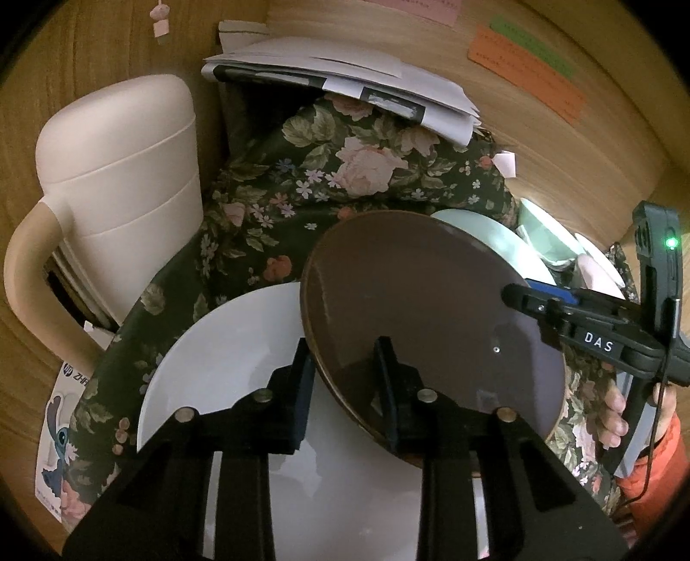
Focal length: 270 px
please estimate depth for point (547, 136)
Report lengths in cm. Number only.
27.1
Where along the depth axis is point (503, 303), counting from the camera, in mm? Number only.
182
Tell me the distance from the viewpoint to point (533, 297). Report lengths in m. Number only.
0.161
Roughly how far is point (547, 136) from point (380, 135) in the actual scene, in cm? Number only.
31.2
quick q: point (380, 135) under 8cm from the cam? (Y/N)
N
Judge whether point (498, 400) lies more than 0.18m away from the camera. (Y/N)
N
